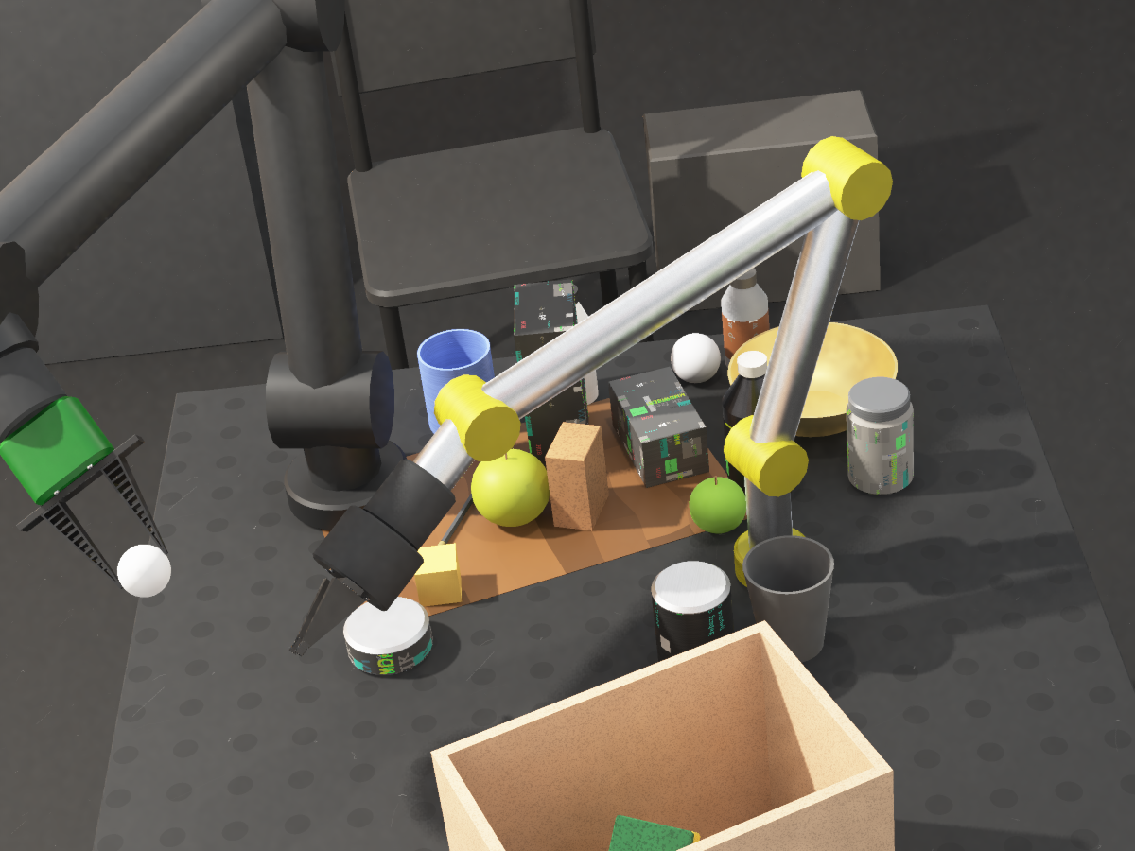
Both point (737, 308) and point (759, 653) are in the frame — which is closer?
point (759, 653)

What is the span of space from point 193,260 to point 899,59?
1.660 metres

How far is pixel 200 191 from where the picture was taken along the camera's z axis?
3780mm

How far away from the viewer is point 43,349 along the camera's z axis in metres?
3.957

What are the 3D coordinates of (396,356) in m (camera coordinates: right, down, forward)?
(-0.259, -0.105, 3.256)

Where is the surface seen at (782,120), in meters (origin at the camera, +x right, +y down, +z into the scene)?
(0.379, -0.537, 3.782)

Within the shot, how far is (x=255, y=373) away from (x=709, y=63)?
1.384 meters

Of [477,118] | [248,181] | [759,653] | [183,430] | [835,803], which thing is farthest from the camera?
[477,118]

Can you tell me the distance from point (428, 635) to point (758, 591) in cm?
33.5

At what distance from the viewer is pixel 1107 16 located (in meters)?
4.689

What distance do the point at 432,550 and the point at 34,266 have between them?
0.556 metres

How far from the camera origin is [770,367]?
2.035 meters

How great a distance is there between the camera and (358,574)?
1879 millimetres

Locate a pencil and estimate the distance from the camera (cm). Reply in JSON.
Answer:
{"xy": [457, 521], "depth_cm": 227.5}

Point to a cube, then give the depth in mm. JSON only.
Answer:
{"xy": [439, 576], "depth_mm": 2157}

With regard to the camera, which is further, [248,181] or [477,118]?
[477,118]

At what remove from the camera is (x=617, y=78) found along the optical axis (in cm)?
468.5

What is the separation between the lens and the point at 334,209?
2.152 metres

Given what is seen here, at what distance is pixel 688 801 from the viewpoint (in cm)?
183.7
